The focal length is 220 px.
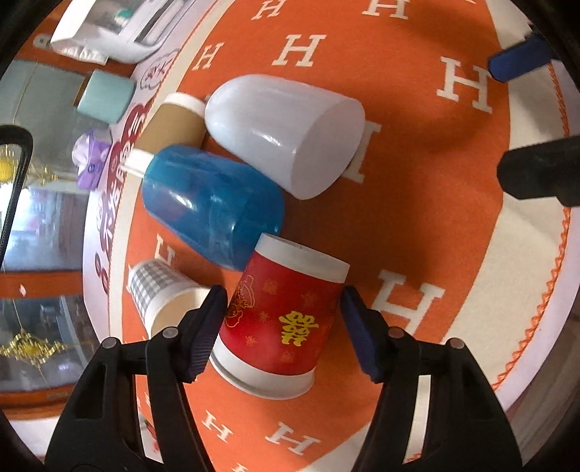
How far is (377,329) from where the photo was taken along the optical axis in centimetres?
8.0

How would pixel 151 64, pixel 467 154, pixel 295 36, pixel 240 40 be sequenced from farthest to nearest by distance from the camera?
pixel 151 64 → pixel 240 40 → pixel 295 36 → pixel 467 154

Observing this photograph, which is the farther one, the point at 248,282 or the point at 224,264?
the point at 224,264

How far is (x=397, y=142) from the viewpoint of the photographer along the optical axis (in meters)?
0.127

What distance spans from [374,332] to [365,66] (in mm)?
182

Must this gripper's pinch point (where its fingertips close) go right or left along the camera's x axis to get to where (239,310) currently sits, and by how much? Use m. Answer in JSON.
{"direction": "left", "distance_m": 0.022}

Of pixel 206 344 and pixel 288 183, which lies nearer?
pixel 206 344

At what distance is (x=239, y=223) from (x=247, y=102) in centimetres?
6.8

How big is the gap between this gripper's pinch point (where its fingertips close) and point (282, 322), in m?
0.036

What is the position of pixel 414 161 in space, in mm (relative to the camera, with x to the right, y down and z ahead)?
(84, -43, 121)

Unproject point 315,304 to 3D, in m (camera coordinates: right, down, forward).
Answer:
(0.014, 0.035, 0.099)

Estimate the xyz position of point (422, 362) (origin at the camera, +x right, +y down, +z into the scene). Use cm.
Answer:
(5.3, 5.2, 6.2)

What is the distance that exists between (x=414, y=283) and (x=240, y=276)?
0.133 meters

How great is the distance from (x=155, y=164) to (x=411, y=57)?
220mm

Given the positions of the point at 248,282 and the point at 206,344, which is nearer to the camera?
the point at 206,344

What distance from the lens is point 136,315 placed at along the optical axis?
0.904 ft

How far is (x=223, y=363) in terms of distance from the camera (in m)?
0.098

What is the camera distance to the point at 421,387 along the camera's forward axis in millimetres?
107

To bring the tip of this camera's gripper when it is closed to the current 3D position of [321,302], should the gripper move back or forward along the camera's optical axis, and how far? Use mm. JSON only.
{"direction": "back", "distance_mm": 29}

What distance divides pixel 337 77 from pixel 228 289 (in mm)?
201

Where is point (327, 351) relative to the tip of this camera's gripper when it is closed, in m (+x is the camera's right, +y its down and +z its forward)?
(0.031, 0.055, 0.012)

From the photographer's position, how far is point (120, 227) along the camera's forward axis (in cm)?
30.4

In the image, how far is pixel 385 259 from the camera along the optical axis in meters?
0.129

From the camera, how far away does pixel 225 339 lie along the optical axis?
0.103 m

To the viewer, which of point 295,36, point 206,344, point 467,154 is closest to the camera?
point 206,344

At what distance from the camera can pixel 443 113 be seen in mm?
110

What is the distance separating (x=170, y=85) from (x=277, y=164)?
12.10 inches
